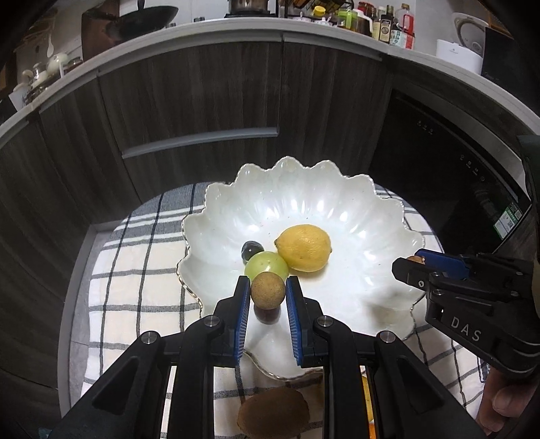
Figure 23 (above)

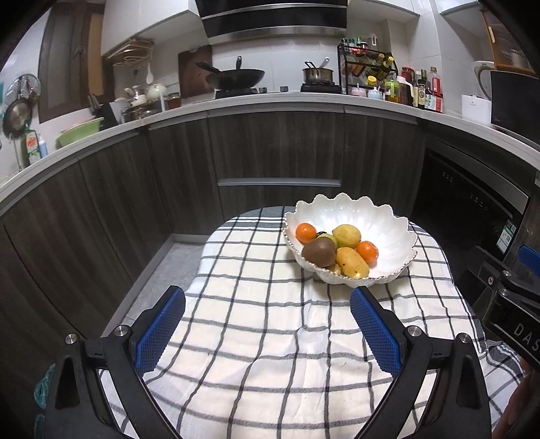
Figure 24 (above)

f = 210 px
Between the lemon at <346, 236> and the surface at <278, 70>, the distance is 1268 mm.
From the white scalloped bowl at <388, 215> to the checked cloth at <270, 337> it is 381 mm.
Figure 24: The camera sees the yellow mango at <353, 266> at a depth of 350 mm.
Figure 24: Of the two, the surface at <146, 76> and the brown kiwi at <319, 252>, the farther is the surface at <146, 76>.
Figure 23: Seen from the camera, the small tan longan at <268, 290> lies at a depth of 111 mm.
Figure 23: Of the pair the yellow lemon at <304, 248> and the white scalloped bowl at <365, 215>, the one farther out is the white scalloped bowl.
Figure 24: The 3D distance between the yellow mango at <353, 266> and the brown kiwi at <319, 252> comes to 77 mm.
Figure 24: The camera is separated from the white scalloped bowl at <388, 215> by 441 mm.
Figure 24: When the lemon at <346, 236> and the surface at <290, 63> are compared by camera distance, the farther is the surface at <290, 63>.
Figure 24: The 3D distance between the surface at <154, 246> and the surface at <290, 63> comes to 1435 mm.
